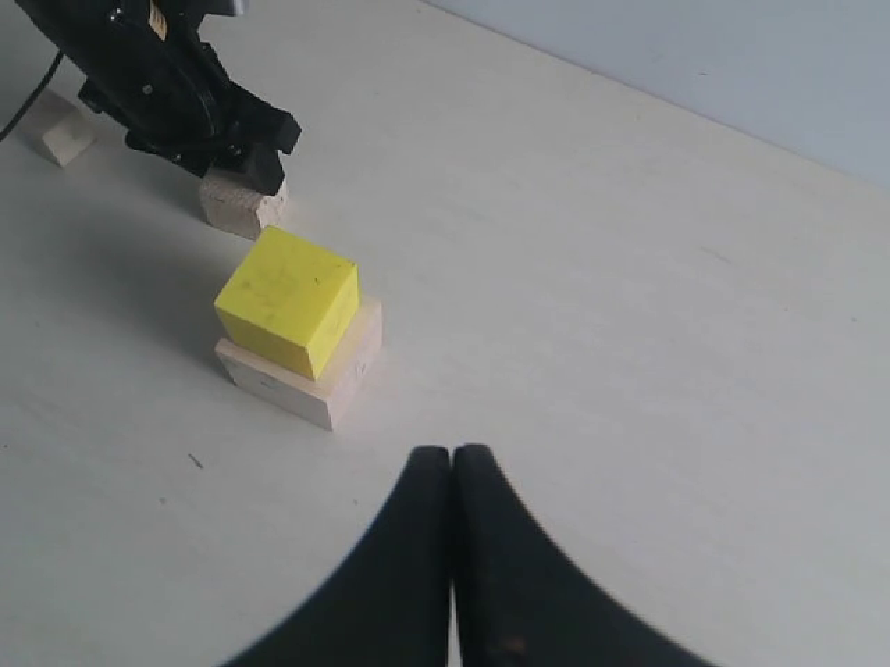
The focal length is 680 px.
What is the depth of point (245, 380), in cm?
48.2
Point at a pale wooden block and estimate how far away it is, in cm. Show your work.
Pixel: (237, 209)
Edges: (201, 199), (284, 213)
Span in the image = √((284 - 201)² + (213 - 199)²) = 84 px
Physical span ≈ 6.7 cm
Distance from the camera = focal length · physical span / span in the image = 680 · 6.7 / 84 = 54.2 cm
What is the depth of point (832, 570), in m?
0.487
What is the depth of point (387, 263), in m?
0.568
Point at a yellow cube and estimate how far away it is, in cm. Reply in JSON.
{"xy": [288, 305], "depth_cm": 39.4}
